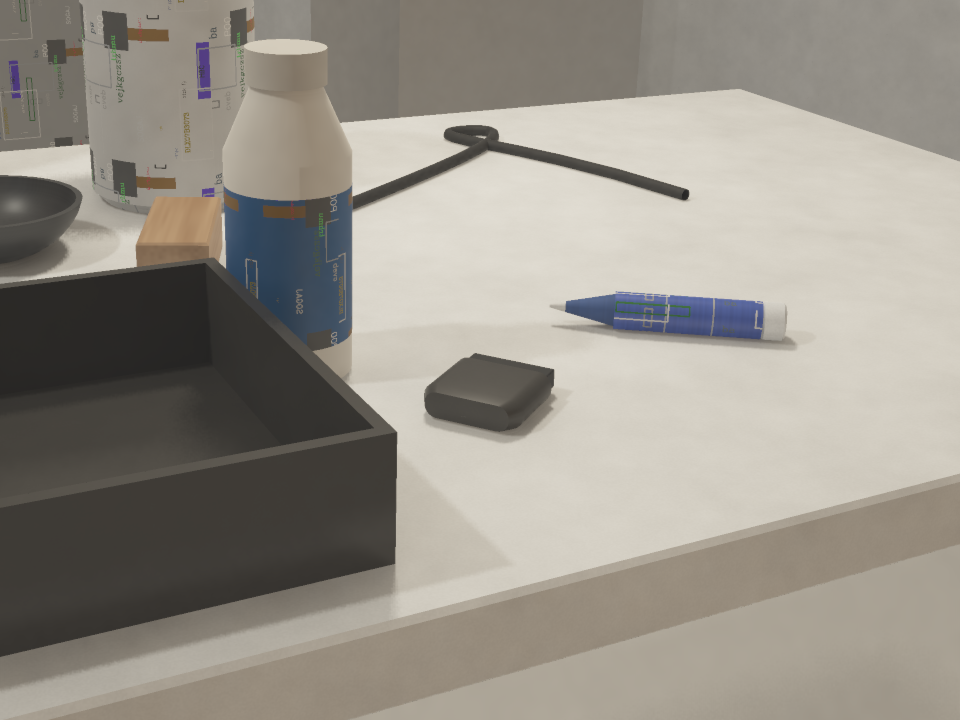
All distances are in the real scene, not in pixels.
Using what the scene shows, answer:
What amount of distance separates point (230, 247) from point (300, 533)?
0.160m

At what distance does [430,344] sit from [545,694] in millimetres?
1076

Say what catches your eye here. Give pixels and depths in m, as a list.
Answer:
- marker [683,314]: 0.601 m
- bottle [292,197]: 0.514 m

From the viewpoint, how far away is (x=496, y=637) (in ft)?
1.374

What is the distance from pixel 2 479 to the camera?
46.2 centimetres

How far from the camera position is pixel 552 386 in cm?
54.6

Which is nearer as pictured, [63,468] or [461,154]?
[63,468]

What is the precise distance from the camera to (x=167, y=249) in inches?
24.37

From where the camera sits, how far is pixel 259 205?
20.31 inches

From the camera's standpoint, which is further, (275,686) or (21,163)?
(21,163)

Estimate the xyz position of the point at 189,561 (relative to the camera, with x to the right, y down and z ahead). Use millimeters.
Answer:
(-80, 56, 394)

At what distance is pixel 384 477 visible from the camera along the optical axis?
41.5cm

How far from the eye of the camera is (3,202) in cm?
70.5

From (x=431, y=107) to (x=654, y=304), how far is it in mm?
2175

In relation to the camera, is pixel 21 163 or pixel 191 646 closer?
pixel 191 646

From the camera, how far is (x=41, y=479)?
0.463 meters

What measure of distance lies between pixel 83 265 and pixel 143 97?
100 millimetres

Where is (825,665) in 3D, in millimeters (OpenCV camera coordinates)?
(403, 356, 1663)
